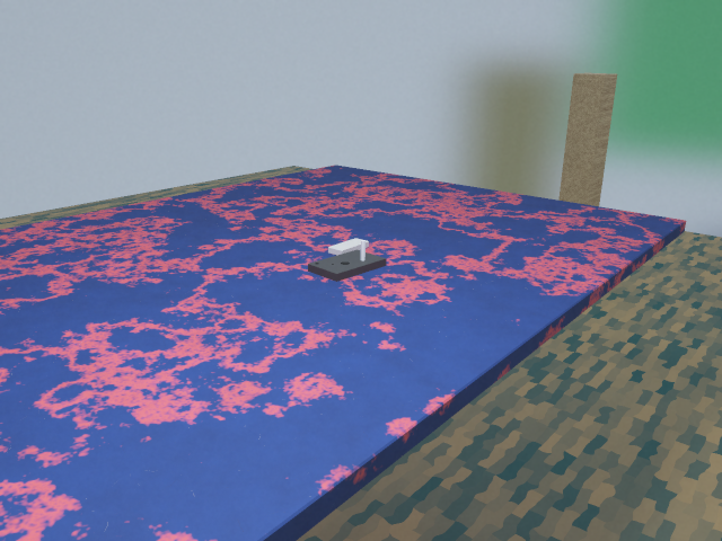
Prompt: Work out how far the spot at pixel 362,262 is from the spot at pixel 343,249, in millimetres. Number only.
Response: 86

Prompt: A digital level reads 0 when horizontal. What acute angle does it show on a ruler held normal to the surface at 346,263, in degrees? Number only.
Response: 90

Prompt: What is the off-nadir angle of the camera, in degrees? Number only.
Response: 71

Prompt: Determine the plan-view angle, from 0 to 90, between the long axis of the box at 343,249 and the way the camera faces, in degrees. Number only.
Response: 38

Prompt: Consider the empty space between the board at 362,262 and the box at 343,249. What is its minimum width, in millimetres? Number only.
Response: 19

